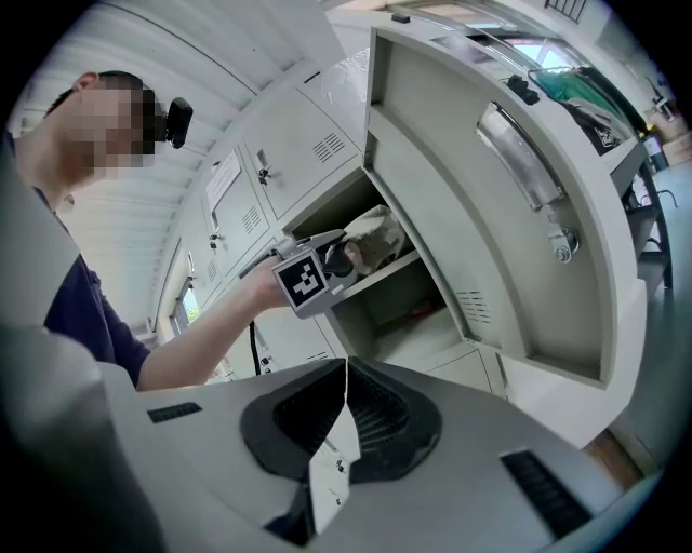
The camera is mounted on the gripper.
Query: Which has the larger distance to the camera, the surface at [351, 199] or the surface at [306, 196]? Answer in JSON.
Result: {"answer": "surface at [351, 199]"}
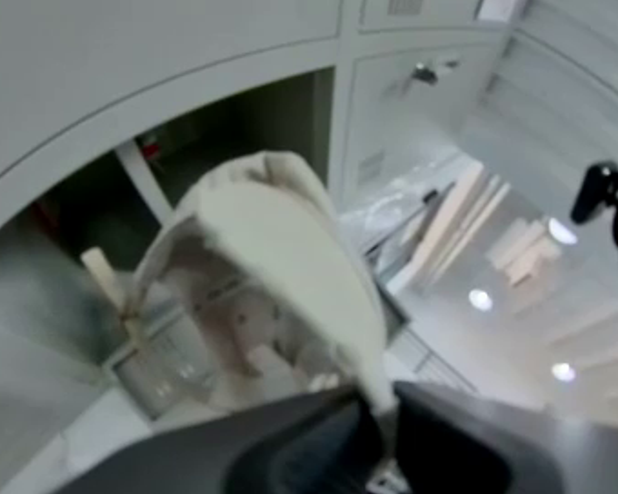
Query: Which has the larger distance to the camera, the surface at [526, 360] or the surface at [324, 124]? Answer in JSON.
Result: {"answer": "surface at [526, 360]"}
